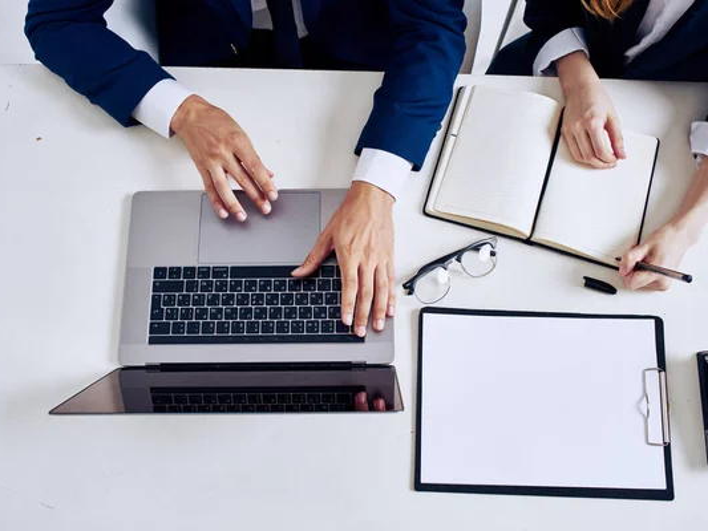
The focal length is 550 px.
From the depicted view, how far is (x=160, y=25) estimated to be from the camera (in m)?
1.12

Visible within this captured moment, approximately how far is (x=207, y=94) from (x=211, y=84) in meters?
0.02

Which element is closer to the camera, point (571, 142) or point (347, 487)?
point (347, 487)

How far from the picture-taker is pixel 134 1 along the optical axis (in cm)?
104

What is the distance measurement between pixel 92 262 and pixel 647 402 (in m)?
0.83

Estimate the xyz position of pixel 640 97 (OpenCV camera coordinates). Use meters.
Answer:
(0.49, -0.29, 0.93)

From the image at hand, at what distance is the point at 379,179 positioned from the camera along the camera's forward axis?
2.70 ft

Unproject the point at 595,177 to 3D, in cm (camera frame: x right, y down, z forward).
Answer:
(38, -14, 86)

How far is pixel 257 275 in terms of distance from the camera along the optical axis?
799 mm

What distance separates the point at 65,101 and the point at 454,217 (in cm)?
67

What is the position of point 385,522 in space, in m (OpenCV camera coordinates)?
(0.04, 0.34, 0.72)

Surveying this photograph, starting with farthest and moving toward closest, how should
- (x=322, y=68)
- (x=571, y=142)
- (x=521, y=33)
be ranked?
(x=521, y=33), (x=322, y=68), (x=571, y=142)

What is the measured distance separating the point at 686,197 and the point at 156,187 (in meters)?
0.84

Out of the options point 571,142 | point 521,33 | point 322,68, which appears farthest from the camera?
point 521,33

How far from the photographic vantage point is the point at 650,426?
0.75 metres

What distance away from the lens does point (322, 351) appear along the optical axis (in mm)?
763

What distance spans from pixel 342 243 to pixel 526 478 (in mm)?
407

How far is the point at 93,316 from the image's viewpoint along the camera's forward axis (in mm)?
807

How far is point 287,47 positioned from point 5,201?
1.85 feet

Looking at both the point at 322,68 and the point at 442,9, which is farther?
the point at 322,68

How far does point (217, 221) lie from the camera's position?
2.75ft

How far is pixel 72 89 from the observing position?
36.7 inches

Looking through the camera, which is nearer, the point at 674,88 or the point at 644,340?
the point at 644,340
